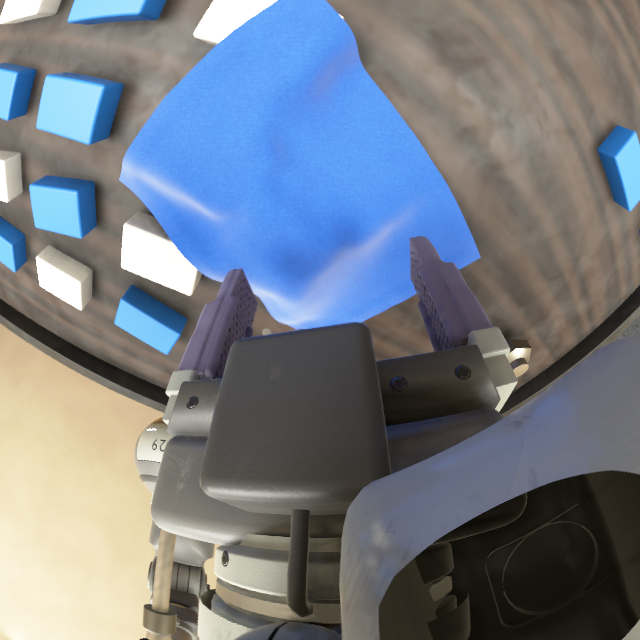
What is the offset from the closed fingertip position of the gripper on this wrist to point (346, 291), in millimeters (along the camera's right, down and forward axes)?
(20, 1, 99)

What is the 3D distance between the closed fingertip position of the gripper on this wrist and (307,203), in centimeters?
5.8

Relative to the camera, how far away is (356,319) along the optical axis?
28.1cm

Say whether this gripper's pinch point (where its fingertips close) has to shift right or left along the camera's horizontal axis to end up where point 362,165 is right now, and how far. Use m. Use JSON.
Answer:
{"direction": "right", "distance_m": 0.026}

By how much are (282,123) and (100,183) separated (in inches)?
7.01

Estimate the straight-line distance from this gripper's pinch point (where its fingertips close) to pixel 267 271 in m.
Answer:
0.07

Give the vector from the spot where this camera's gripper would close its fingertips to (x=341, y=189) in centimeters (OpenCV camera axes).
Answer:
(1.1, -6.5, 2.5)

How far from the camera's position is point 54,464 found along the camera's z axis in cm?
101.6

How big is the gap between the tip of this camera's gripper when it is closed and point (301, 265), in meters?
0.05

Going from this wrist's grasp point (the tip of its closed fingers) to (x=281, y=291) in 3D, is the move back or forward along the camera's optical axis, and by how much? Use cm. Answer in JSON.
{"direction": "forward", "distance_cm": 6.3}

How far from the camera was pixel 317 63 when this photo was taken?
108mm

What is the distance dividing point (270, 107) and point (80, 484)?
7.038ft

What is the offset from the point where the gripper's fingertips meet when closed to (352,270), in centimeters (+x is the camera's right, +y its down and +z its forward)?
(2.3, -1.4, 7.6)

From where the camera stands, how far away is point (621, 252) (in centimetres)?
20.0

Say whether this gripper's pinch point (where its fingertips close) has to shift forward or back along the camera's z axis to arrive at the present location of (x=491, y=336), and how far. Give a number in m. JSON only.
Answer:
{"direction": "back", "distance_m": 0.076}

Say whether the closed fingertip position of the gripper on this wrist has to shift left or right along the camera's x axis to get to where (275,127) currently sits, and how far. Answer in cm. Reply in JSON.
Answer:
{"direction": "left", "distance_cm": 3.2}

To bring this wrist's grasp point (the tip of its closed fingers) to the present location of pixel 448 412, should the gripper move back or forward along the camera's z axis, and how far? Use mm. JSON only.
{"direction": "back", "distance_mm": 97}

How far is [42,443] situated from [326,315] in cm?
217.2

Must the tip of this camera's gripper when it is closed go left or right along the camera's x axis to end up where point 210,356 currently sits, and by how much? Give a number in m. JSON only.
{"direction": "left", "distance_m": 0.049}

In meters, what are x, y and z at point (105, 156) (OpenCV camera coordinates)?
(-0.184, -0.141, 0.156)
